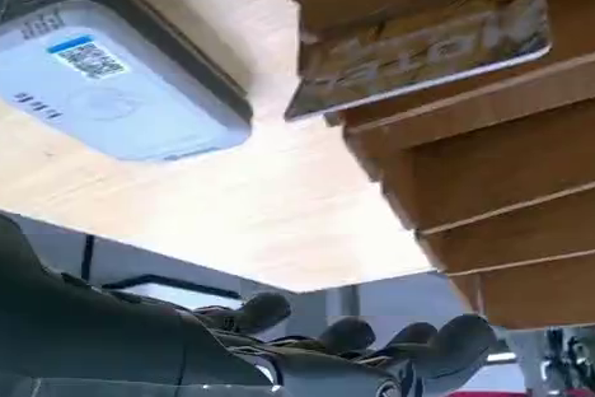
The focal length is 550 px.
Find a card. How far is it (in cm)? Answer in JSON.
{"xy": [426, 43], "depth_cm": 11.5}
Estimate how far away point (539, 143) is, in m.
0.18
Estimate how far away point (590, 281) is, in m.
0.21
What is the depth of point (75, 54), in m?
0.23
